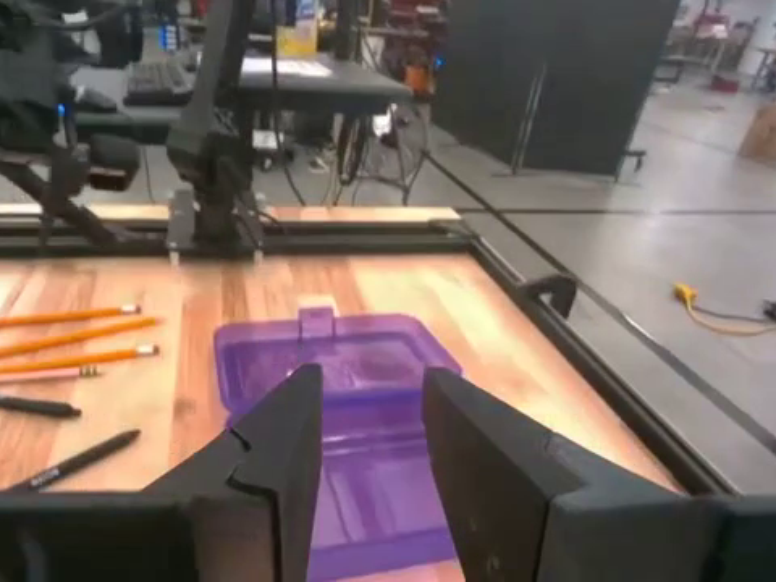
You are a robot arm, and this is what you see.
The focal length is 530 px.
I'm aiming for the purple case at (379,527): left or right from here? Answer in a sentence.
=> With respect to the fingers, the purple case at (379,527) is located on the right.
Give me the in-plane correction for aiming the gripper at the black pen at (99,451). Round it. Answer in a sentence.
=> Before approaching the black pen at (99,451), the arm must first move 18 cm left and 19 cm down.
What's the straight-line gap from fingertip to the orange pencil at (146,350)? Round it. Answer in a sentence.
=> The gap between the jaw tips and the orange pencil at (146,350) is about 44 cm.
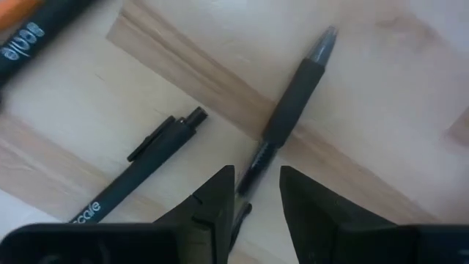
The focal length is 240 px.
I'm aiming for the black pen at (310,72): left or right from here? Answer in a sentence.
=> With respect to the fingers, the black pen at (310,72) is located on the right.
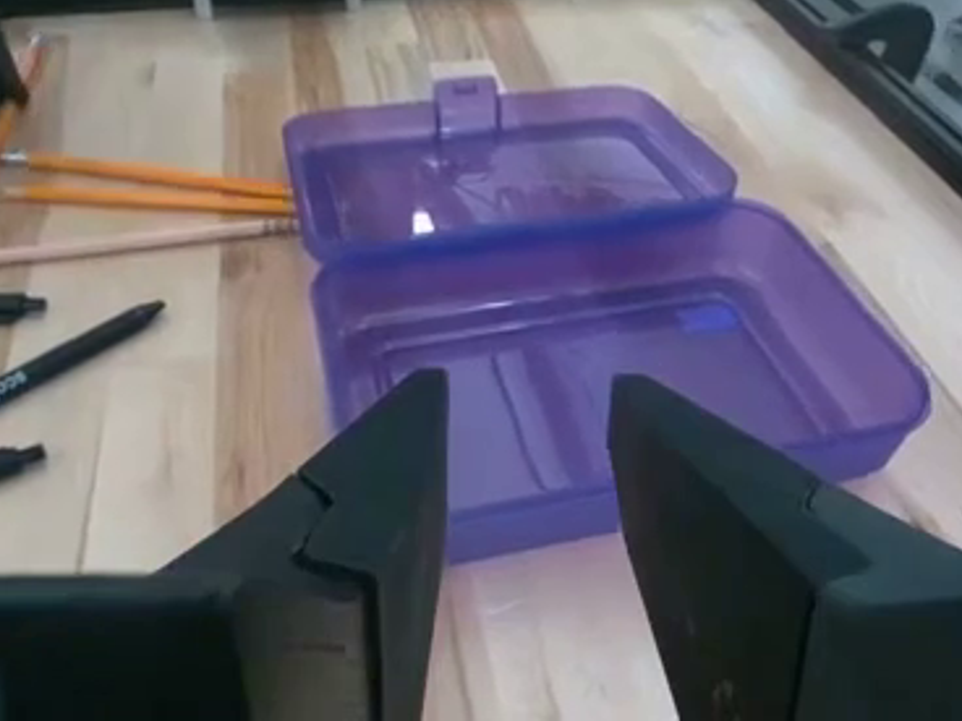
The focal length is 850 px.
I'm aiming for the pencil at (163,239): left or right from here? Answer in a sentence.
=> With respect to the fingers, the pencil at (163,239) is located on the left.
